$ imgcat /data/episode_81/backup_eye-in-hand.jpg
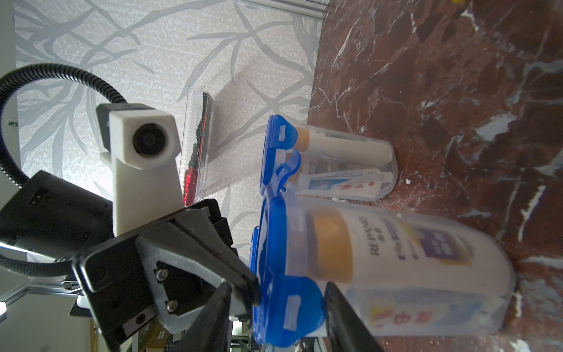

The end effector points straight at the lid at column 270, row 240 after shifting 0.3 centimetres left and 2.0 centimetres up.
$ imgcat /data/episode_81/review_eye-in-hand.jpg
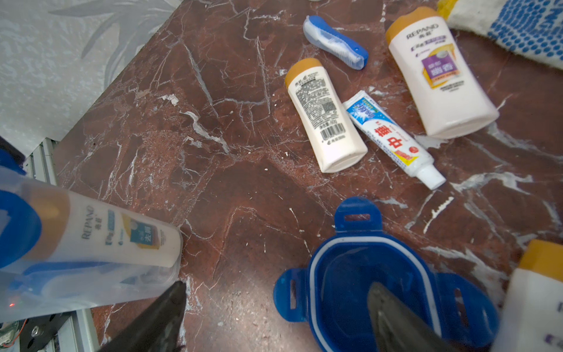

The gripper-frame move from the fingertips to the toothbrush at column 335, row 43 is 6.3 centimetres right, 11.4 centimetres up and 19.2 centimetres forward.
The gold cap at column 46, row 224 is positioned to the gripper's left.
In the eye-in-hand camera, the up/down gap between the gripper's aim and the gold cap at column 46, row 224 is 1.6 centimetres up.
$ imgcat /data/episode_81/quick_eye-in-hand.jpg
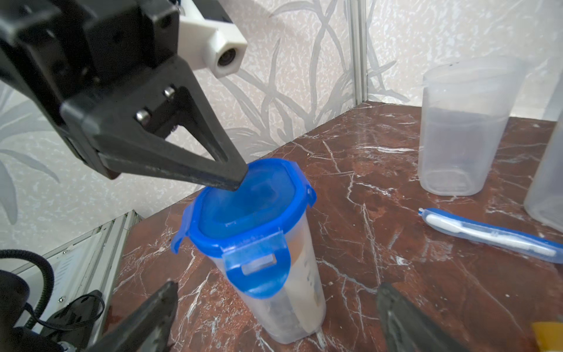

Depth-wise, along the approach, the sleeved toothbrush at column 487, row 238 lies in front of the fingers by 9.1 centimetres.
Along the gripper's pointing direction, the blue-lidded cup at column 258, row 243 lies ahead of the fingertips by 1.4 centimetres.
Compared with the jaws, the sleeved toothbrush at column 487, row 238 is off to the right.
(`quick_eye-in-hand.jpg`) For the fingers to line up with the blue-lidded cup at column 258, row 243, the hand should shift 0.9 centimetres left.
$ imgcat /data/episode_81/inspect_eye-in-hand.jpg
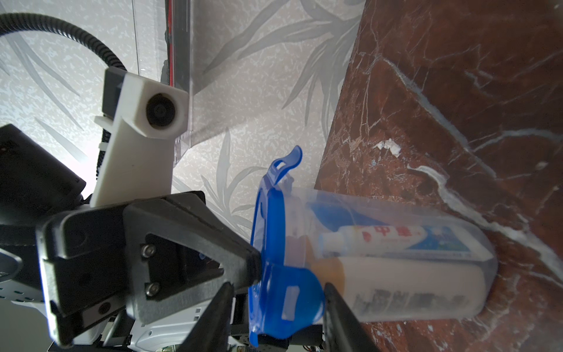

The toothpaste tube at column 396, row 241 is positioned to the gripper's right.
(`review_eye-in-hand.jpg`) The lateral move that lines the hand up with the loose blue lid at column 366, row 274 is 6.4 centimetres right.
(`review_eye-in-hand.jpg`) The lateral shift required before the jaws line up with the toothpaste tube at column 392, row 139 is 9.0 centimetres right.
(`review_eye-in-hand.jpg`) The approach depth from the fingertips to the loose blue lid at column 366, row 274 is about 3.5 centimetres.
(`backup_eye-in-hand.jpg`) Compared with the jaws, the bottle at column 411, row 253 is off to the right.
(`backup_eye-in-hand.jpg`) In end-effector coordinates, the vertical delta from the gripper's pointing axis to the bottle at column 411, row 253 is 0.6 centimetres up.
